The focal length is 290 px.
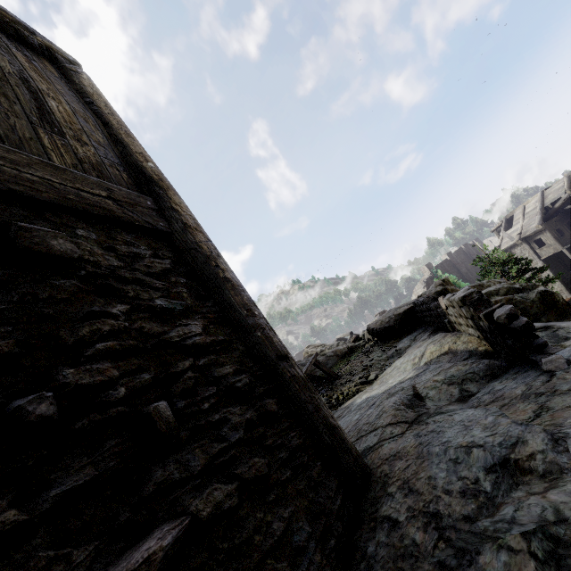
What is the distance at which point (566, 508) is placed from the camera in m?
1.13

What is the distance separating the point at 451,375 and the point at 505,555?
2.27 m

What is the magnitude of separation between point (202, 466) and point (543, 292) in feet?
32.1

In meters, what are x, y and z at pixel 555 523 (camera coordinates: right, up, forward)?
(1.04, -0.92, 1.10)

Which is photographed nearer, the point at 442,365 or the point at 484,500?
the point at 484,500

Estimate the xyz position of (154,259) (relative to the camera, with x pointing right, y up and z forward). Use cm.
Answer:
(-99, 20, 215)

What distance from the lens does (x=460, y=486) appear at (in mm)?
1562

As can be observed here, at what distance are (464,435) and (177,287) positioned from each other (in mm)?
2258

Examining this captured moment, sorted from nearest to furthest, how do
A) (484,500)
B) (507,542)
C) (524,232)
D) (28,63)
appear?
1. (507,542)
2. (484,500)
3. (28,63)
4. (524,232)

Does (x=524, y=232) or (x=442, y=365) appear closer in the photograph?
(x=442, y=365)

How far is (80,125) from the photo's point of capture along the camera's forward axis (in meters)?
2.51

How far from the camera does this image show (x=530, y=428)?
1.67 meters

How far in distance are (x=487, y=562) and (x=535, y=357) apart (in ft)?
6.37

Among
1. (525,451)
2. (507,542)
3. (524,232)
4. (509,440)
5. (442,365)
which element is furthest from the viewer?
(524,232)

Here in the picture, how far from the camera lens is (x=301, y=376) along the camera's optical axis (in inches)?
93.2

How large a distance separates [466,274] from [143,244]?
51985 millimetres

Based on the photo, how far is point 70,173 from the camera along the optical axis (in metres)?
1.96

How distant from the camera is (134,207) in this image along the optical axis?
229cm

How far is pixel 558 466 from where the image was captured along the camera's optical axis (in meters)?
1.33

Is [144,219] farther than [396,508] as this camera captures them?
Yes

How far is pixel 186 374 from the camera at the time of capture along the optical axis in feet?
5.36

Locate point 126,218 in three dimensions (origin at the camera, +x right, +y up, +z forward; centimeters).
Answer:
(-118, 50, 212)

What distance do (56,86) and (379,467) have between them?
4357 millimetres
